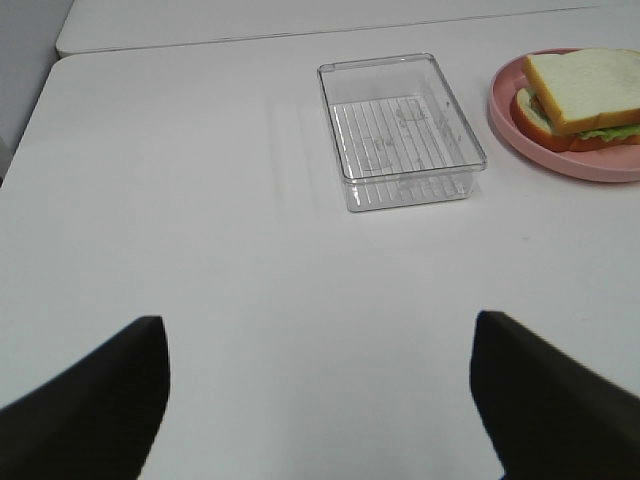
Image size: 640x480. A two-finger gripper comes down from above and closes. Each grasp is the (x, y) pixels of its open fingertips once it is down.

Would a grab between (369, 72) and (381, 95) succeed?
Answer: Yes

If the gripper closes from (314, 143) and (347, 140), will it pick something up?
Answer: Yes

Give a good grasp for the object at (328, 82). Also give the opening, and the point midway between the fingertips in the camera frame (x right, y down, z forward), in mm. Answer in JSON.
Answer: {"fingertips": [[425, 127], [475, 128]], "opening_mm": 51, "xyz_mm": [139, -95, 520]}

